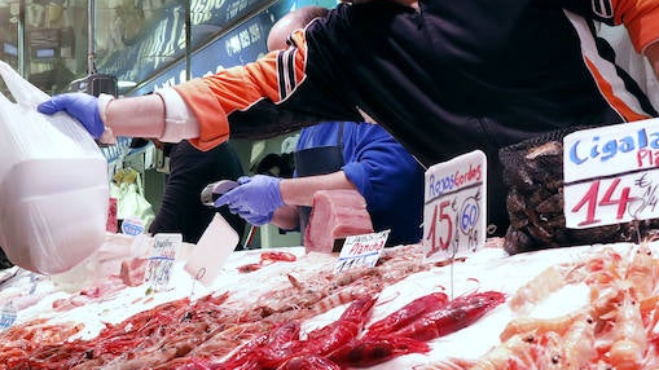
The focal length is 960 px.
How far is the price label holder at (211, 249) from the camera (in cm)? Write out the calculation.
Edge pixels: (229, 224), (193, 279)
True size: about 26.7 cm
Size in pixels = sqrt((229 - 193)^2 + (279 - 224)^2) = 66 px
Depth = focal length * true size / size in pixels = 960 * 26.7 / 66 = 388.4 cm
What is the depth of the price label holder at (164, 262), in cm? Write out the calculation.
Edge pixels: (169, 233), (157, 291)
True size: about 26.1 cm
Size in pixels = sqrt((169 - 157)^2 + (291 - 233)^2) = 59 px
Depth = focal length * true size / size in pixels = 960 * 26.1 / 59 = 424.7 cm
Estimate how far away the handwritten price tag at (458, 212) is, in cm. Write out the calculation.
Edge pixels: (455, 157), (455, 259)
True size: about 27.0 cm
Size in pixels = 259 - 157 = 102 px
Depth = focal length * true size / size in pixels = 960 * 27.0 / 102 = 254.1 cm
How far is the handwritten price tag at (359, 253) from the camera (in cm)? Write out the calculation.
Edge pixels: (336, 269), (388, 232)
True size: about 20.8 cm
Size in pixels = sqrt((388 - 336)^2 + (269 - 232)^2) = 64 px
Depth = focal length * true size / size in pixels = 960 * 20.8 / 64 = 312.0 cm
